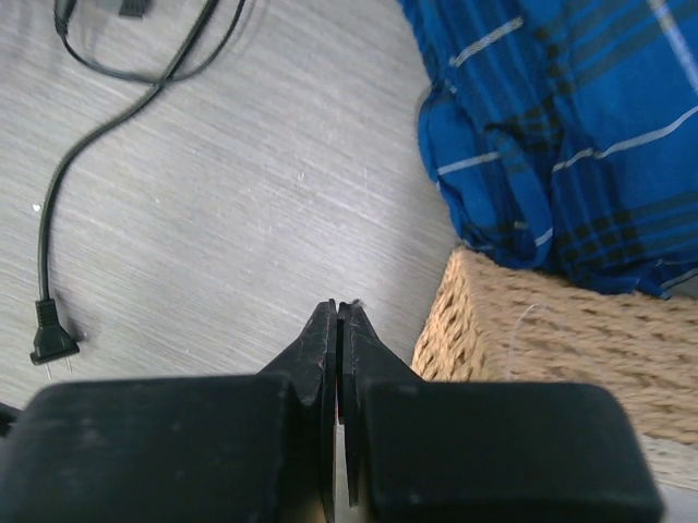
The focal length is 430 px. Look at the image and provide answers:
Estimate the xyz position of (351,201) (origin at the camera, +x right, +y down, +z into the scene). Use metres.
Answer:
(0.001, -0.035, 0.252)

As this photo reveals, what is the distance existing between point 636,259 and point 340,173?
0.552ft

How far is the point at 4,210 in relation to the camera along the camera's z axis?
10.71 inches

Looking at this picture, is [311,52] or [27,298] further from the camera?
[27,298]

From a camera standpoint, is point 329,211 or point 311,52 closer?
point 311,52

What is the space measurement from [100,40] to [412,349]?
259 millimetres

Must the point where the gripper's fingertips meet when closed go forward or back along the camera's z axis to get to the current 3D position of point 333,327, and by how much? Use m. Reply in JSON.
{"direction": "back", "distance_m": 0.035}

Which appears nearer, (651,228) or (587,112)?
(587,112)

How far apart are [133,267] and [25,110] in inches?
4.26

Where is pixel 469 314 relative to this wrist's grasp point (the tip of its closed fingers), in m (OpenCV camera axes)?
(0.056, 0.006, 0.043)

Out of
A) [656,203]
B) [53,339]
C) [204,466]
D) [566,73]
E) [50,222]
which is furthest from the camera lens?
[53,339]

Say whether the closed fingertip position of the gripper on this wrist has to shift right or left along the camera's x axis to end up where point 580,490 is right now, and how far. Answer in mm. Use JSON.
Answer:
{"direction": "right", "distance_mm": 19}

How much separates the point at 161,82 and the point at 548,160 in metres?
0.209

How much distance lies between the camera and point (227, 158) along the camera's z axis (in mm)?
247

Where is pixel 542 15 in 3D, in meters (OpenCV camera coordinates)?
(0.078, -0.100, 0.171)

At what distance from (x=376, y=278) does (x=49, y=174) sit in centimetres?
21.2

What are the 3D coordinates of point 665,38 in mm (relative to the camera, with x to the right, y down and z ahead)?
(123, -87, 165)

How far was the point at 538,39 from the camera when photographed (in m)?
0.180

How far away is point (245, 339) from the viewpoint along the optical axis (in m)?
0.301

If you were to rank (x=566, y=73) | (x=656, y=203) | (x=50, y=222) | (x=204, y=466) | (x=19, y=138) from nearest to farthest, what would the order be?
(x=204, y=466), (x=566, y=73), (x=656, y=203), (x=19, y=138), (x=50, y=222)

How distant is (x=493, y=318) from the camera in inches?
7.32

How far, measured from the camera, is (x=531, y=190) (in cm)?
21.9

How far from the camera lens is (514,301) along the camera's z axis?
0.673 feet

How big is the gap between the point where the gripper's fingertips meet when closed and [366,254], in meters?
0.119

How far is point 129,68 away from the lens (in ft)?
0.754

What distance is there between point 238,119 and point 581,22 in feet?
0.559

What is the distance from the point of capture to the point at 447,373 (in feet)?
0.671
